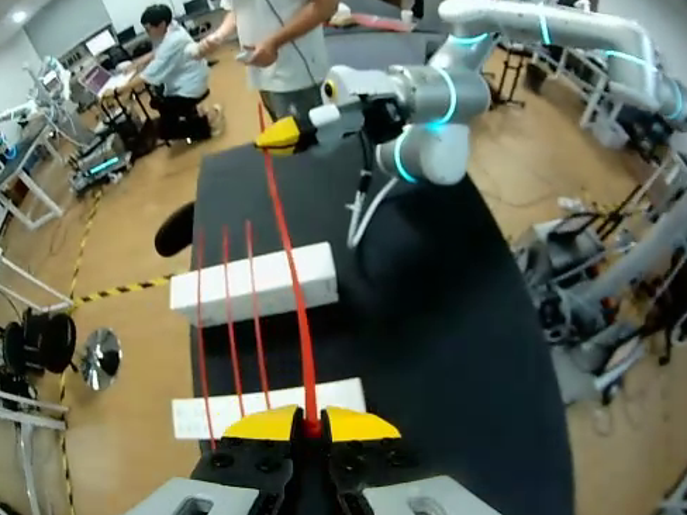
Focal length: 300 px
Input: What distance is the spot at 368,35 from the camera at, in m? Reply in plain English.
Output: Roughly 1.32 m from the viewpoint.
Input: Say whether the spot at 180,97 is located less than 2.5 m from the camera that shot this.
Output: Yes.
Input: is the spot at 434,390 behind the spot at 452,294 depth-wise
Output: No.
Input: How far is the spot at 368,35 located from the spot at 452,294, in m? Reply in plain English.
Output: ~1.52 m
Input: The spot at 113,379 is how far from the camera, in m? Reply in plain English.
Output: The spot at 113,379 sits about 1.17 m away.
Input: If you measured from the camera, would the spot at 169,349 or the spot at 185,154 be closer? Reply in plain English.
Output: The spot at 169,349 is closest.
